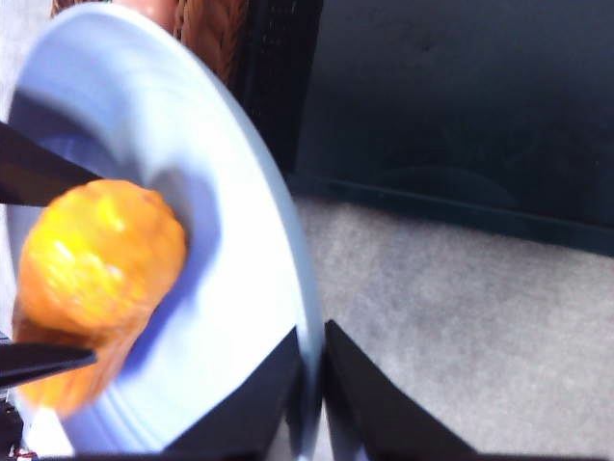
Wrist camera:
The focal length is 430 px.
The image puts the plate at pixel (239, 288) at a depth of 5 inches.
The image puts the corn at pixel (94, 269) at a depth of 5 inches.
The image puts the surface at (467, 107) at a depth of 8 inches.
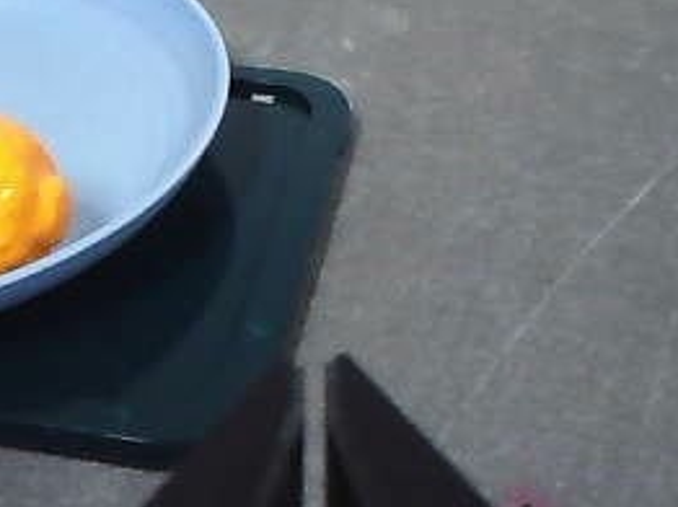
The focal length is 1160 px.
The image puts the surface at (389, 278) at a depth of 13 inches.
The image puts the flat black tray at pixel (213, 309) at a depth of 12 inches.
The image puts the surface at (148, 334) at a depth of 12 inches.
